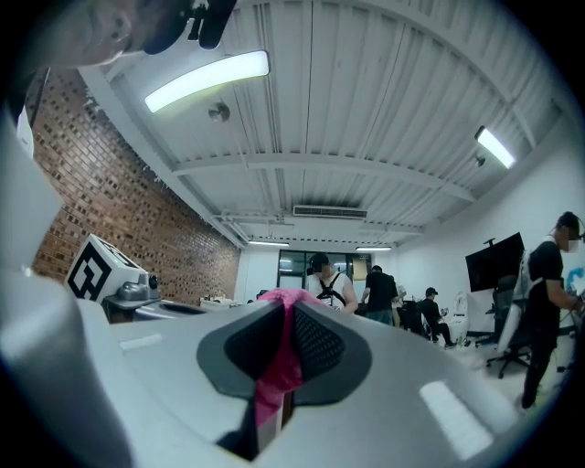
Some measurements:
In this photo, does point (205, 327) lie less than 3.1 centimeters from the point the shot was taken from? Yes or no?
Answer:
no
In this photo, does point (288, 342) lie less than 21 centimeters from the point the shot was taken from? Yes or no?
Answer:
yes
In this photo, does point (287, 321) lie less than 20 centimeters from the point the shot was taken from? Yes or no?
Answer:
yes
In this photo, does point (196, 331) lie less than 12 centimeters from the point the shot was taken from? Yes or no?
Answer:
yes
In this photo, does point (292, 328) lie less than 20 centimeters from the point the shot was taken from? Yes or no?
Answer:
yes
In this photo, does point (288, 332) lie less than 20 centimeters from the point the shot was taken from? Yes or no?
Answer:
yes
